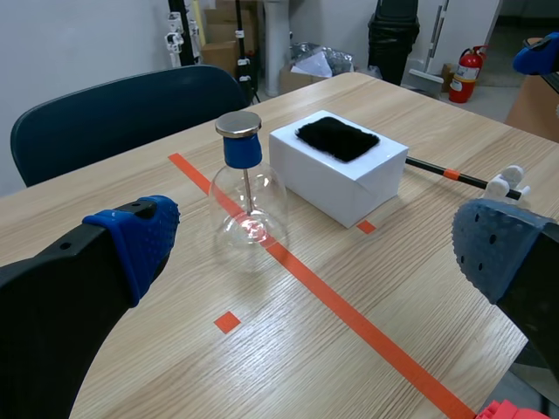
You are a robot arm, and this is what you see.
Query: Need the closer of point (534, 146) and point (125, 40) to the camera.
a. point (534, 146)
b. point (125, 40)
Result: a.
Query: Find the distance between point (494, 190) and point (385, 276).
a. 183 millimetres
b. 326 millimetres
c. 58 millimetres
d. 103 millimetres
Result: a.
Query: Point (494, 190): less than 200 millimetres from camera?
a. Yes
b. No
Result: b.
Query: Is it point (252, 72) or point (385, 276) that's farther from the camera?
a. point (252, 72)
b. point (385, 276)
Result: a.
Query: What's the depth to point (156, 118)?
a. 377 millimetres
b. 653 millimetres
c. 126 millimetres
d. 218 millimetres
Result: b.
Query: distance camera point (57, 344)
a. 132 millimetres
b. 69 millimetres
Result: b.
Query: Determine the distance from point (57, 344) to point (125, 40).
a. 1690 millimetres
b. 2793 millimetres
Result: a.
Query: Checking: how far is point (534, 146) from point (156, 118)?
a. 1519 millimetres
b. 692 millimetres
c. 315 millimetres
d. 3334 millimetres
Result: b.
